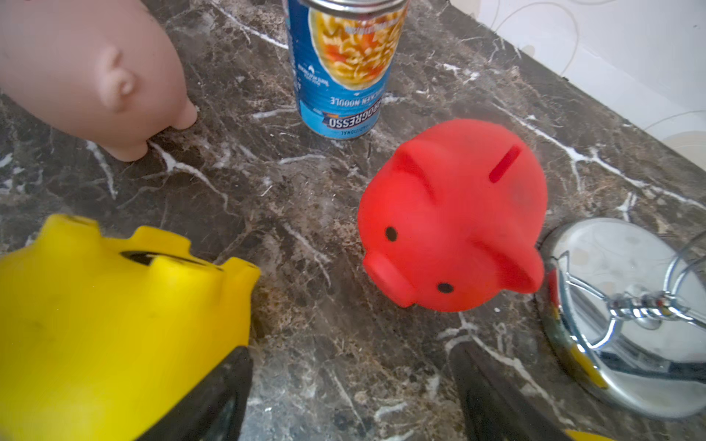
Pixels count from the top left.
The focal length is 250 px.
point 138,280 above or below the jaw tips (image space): Above.
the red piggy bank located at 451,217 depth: 11.3 cm.
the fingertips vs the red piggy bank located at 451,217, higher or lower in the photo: Lower.
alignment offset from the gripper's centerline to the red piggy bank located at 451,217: 4.5 cm to the right, 3.8 cm up.
